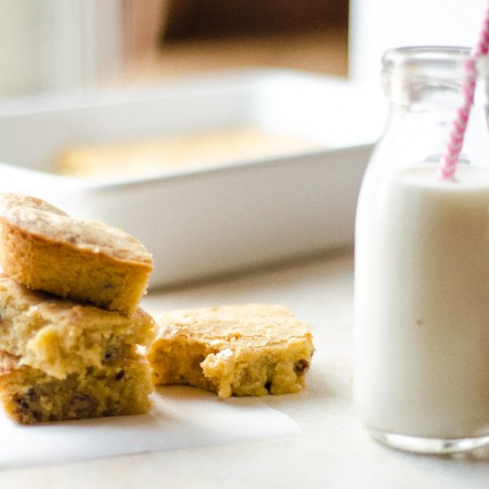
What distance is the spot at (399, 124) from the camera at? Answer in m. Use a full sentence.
The spot at (399, 124) lies at roughly 0.547 m from the camera.
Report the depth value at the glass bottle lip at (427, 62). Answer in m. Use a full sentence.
The camera sees the glass bottle lip at (427, 62) at a depth of 0.529 m.
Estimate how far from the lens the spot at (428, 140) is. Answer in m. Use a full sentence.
Measured from the camera, the spot at (428, 140) is 0.543 m away.
